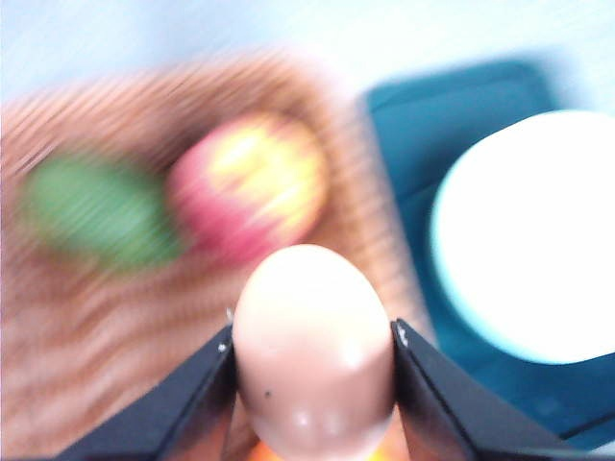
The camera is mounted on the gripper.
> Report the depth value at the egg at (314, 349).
That's 10.0 centimetres.
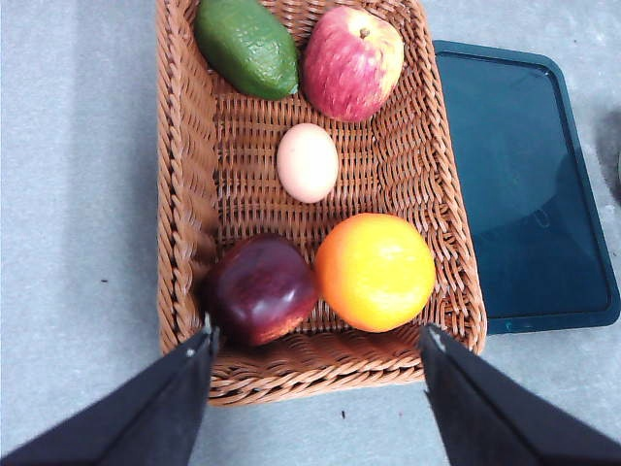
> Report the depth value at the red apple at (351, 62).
That's 29.5 centimetres.
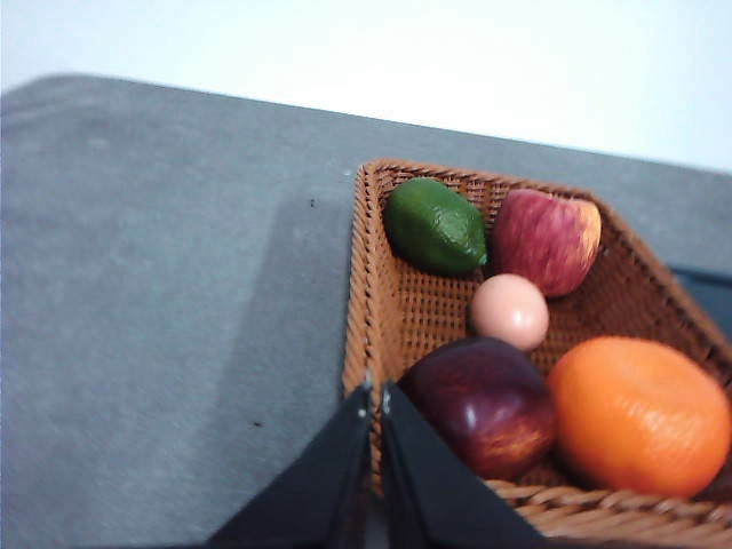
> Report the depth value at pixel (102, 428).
That's 24.0 centimetres.
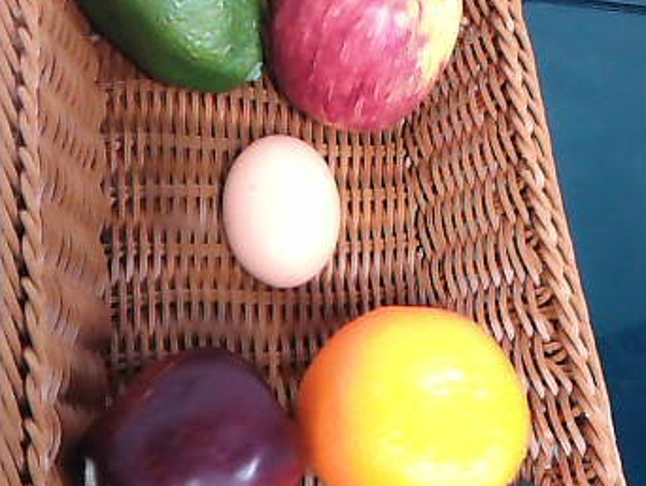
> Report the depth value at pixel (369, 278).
That's 34.8 centimetres.
